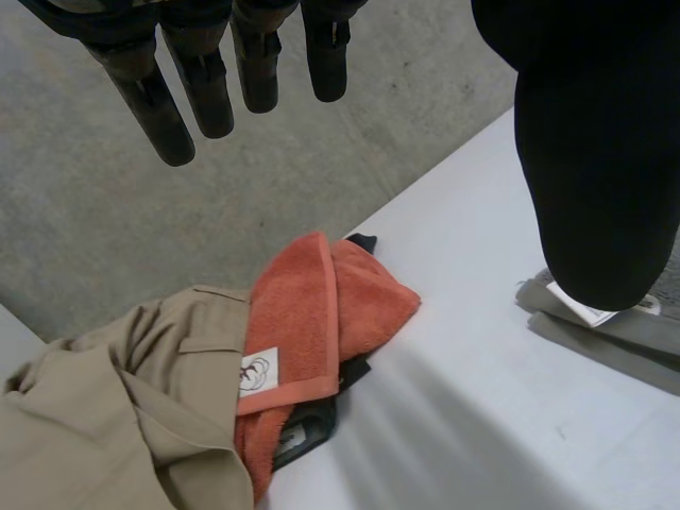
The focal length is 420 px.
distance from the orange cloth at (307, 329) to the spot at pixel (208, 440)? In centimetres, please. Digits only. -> 11.3
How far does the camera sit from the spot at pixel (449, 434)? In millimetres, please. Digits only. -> 258
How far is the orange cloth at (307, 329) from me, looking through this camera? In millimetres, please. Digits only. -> 349
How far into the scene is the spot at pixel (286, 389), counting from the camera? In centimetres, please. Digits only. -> 31.2
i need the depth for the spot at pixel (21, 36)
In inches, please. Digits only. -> 21.1
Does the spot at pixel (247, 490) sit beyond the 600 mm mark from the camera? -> No
